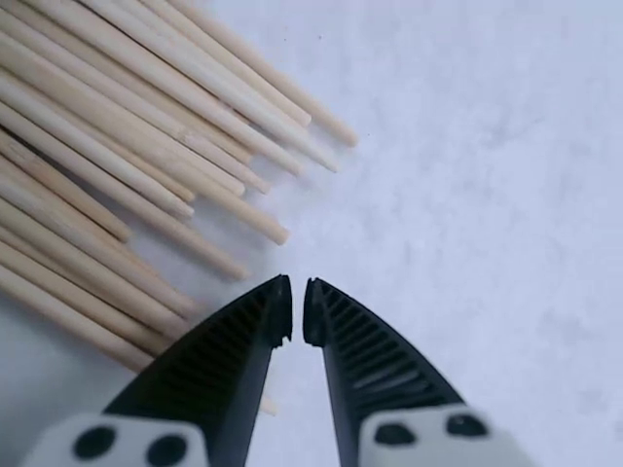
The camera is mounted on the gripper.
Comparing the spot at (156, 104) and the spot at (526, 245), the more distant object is the spot at (526, 245).
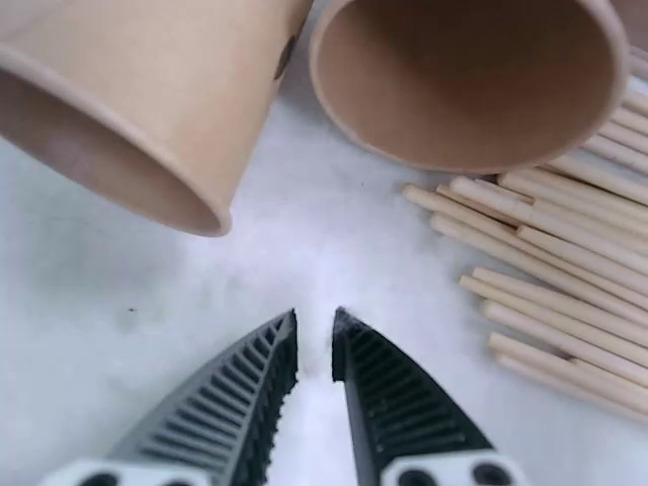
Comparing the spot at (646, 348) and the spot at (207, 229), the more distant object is the spot at (646, 348).
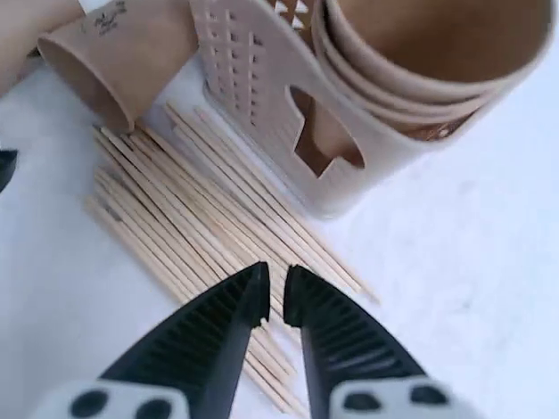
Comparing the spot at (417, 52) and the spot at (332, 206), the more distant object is the spot at (332, 206).
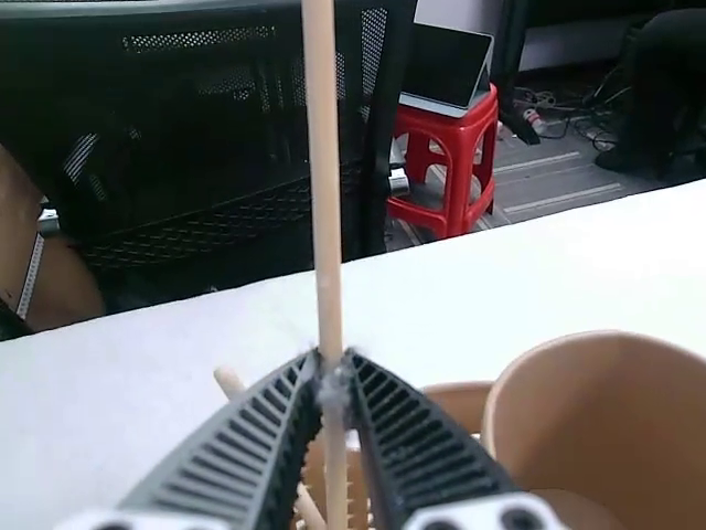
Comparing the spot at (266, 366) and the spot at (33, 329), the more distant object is the spot at (33, 329).
